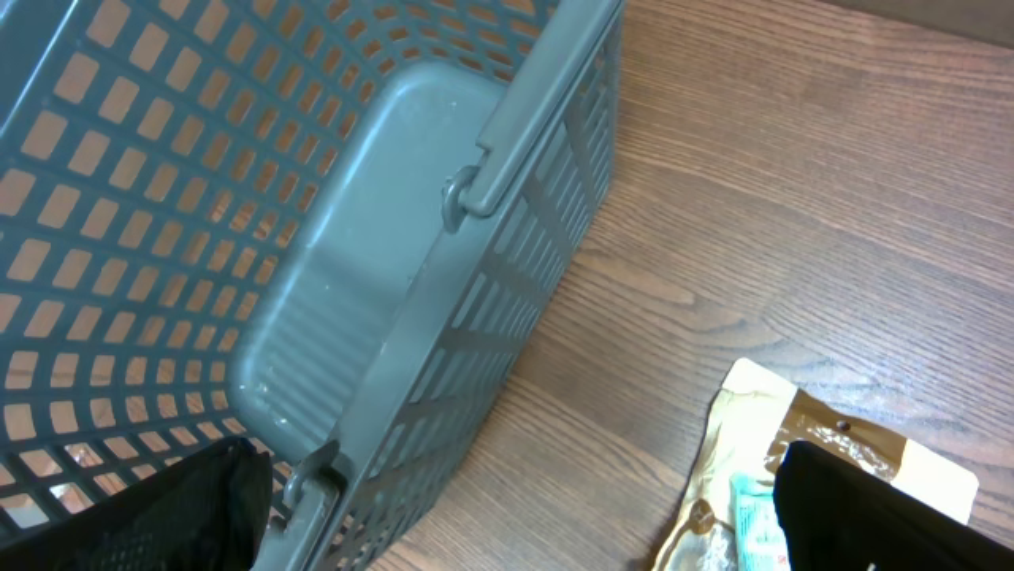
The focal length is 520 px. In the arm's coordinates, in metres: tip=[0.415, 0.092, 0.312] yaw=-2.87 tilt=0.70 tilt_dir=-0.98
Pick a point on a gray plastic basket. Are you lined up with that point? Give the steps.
Gray plastic basket: at (304, 173)
Spot straight below the gripper: (614, 411)
Offset right in the image ~ -0.248 m
Offset up in the image ~ 0.195 m
Image right, in the arm's axes = (cos(yaw), sin(yaw)) = (cos(-2.87), sin(-2.87)) = (-0.963, -0.268)
Image up, in the arm's axes = (-sin(yaw), cos(yaw)) = (0.268, -0.963)
Move = offset right * image right + offset up * image up = -0.248 * (-0.963, -0.268) + 0.195 * (0.268, -0.963) = (0.291, -0.121) m
New position = tip + move = (0.415, 0.092) + (0.291, -0.121) = (0.706, -0.029) m
Length of the move = sqrt(0.291**2 + (-0.121)**2) = 0.315 m
Lined up (within 0.02 m)? 0.315 >= 0.02, so no
